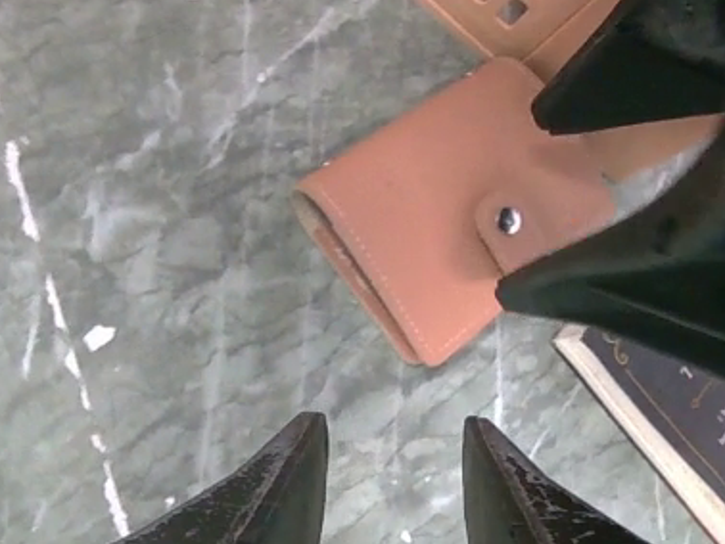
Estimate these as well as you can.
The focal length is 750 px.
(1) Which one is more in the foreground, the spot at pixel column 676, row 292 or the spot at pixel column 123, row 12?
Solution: spot at pixel column 676, row 292
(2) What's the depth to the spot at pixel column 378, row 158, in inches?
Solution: 10.0
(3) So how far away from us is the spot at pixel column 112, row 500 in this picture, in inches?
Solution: 8.5
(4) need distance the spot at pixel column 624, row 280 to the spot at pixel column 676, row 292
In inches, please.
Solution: 0.5
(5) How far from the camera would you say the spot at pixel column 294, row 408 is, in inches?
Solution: 9.6
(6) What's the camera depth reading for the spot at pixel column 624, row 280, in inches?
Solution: 7.5
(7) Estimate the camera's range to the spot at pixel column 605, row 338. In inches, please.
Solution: 10.8
